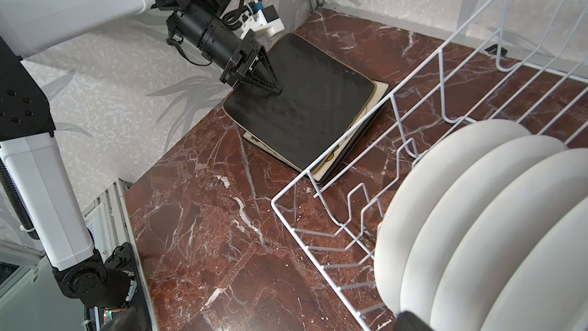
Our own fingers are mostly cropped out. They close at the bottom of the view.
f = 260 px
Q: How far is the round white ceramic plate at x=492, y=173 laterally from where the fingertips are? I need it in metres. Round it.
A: 0.16 meters right
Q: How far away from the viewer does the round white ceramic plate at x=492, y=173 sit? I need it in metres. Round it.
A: 0.18 meters
